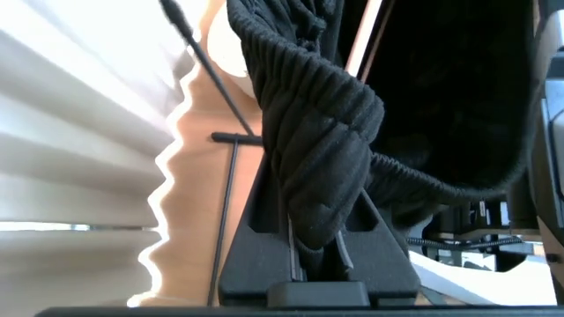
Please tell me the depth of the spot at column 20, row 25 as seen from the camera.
0.67 metres
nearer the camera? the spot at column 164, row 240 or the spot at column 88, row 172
The spot at column 88, row 172
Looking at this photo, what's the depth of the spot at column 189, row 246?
1.26 metres
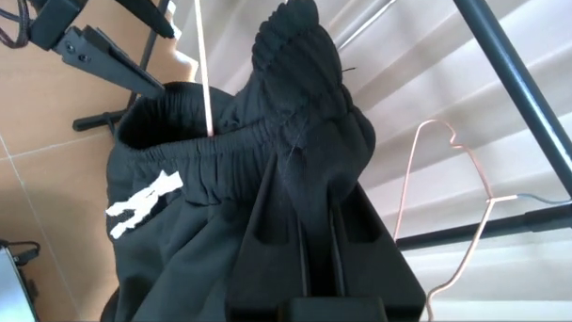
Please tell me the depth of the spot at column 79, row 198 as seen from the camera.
1.08 metres
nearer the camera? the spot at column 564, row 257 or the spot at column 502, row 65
The spot at column 502, row 65
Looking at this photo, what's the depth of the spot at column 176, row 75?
1.46 metres
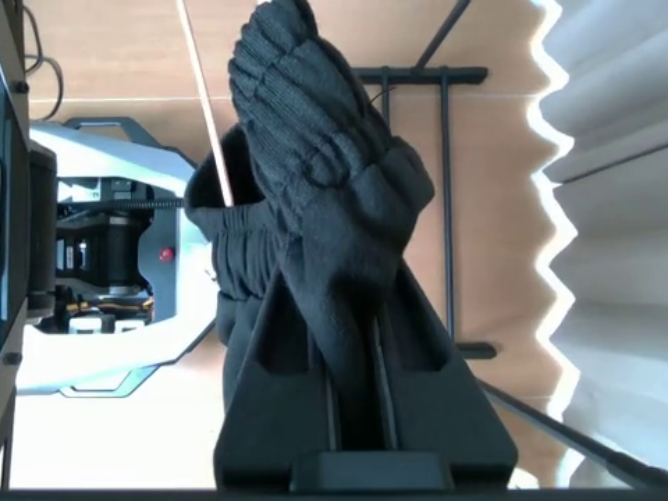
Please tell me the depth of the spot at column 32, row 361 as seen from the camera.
0.85 metres
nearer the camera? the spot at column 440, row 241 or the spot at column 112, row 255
The spot at column 112, row 255
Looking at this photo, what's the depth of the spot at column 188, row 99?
1.17 metres
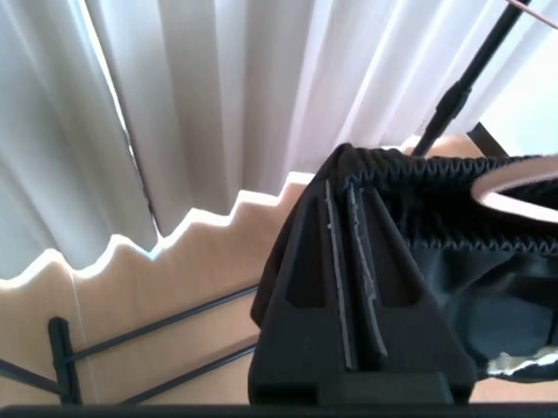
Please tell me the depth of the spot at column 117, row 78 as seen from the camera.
0.77 metres
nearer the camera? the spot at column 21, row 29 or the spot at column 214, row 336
The spot at column 21, row 29
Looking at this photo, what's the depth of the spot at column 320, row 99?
1.11 metres
